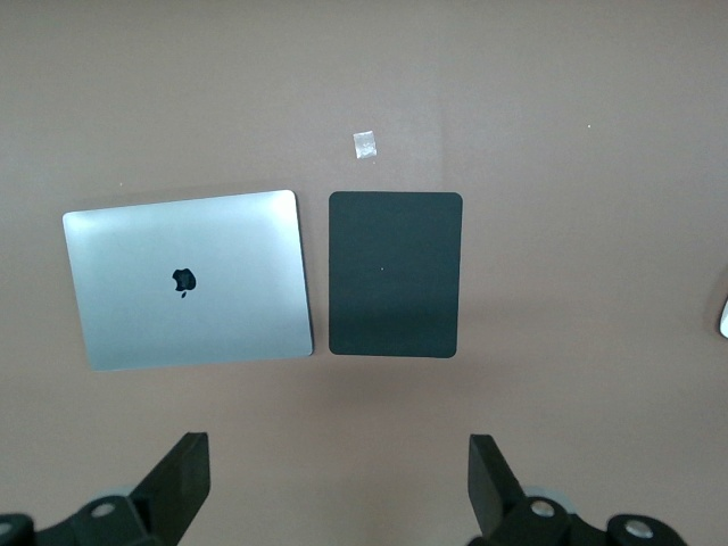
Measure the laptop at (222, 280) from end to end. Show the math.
Real size ≈ 30.6 cm
Endpoints: (76, 295), (302, 272)
Apparent size = √((302 − 76)² + (295 − 272)²) = 227 px
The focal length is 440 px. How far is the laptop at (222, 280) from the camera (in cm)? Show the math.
Distance = focal length × real size ÷ apparent size = 440 × 30.6 ÷ 227 = 59.3 cm
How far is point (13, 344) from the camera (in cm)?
60.4
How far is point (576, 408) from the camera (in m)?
0.57
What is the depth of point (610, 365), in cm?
56.0
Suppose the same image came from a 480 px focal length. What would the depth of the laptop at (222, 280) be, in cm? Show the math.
Distance = focal length × real size ÷ apparent size = 480 × 30.6 ÷ 227 = 64.7 cm
